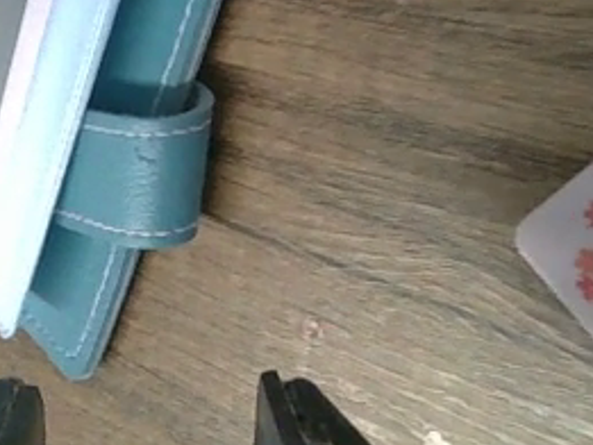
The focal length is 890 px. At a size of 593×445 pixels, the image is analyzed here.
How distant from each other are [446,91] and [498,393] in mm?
40

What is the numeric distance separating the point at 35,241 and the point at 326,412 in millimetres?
80

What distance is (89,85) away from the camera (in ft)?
0.45

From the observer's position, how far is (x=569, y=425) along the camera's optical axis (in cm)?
12.1

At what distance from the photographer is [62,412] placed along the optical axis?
178mm

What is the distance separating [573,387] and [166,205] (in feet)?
0.20

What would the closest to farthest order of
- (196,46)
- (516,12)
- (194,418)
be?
(516,12), (196,46), (194,418)

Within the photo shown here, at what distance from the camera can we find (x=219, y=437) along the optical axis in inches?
6.09

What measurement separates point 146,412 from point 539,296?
7.7 cm

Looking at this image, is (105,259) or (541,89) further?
(105,259)

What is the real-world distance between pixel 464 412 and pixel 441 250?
22 mm

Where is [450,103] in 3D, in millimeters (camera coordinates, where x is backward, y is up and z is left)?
(-121, 16, -20)

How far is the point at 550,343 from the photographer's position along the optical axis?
0.394 feet

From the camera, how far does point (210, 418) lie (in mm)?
156

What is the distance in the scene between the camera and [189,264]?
0.500 feet

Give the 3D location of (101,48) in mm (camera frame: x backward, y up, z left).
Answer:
(-135, 27, 30)

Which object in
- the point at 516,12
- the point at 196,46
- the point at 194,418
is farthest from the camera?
the point at 194,418

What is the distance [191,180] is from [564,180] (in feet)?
0.18

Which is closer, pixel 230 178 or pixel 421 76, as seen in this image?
pixel 421 76

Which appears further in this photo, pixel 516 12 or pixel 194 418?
pixel 194 418

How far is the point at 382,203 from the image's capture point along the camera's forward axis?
0.425 ft

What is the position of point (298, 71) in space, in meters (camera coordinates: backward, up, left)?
(-0.134, 0.023, 0.000)

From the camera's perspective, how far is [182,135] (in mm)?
136
